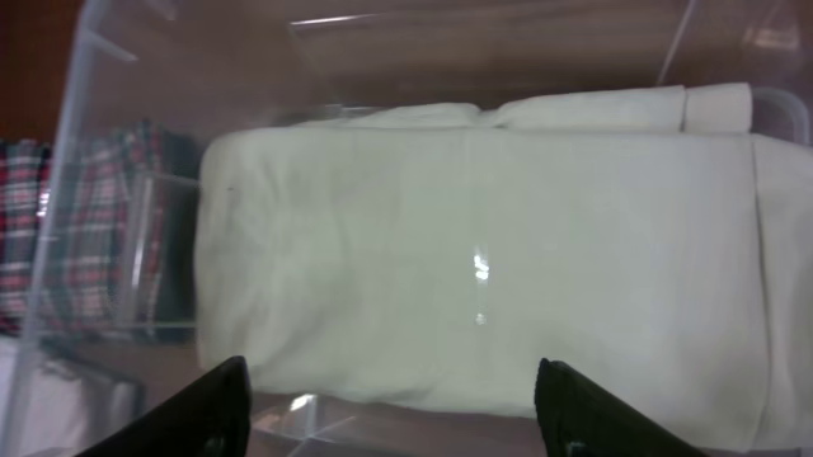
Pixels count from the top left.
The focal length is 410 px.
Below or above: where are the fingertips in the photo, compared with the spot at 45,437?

In the photo, the fingertips are above the spot at 45,437.

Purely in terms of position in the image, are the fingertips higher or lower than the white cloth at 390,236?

In the image, the fingertips appear lower than the white cloth at 390,236.

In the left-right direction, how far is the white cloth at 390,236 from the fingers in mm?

The TCP must translate sideways to align with the white cloth at 390,236, by 8 mm left.

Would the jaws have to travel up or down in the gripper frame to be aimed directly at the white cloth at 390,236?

For pointing at the white cloth at 390,236, the required vertical shift in the tool frame is down.

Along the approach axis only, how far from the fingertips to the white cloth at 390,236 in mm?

The approach-axis offset between the TCP and the white cloth at 390,236 is 139 mm.

